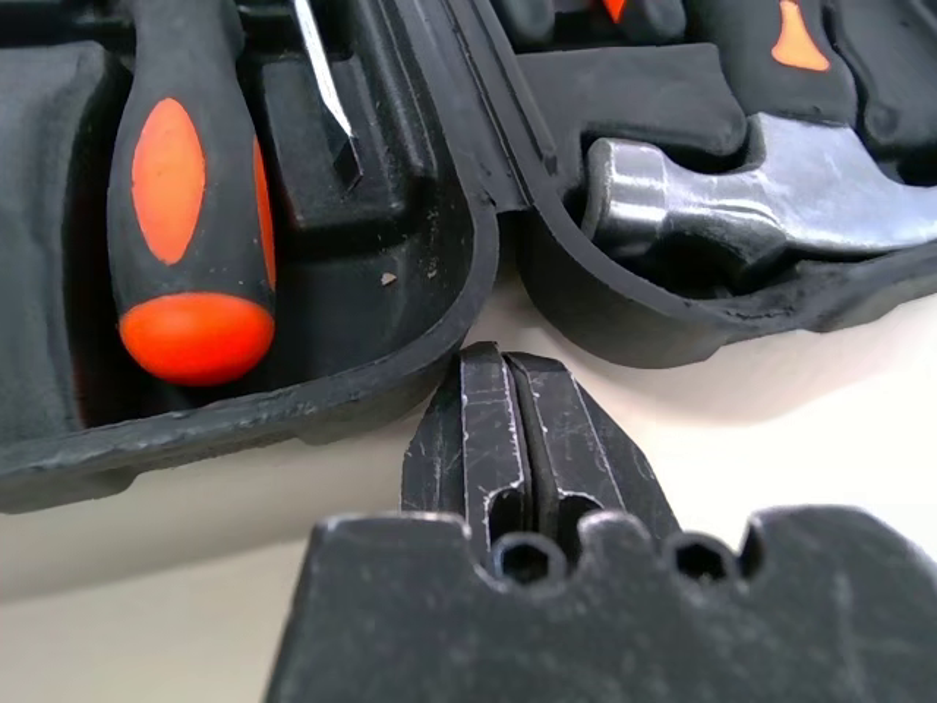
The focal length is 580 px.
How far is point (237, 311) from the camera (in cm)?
9.0
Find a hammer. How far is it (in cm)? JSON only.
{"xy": [808, 194], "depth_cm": 11.7}
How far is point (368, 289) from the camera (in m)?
0.119
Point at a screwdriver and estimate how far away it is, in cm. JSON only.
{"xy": [191, 223], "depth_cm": 9.1}
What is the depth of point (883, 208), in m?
0.118
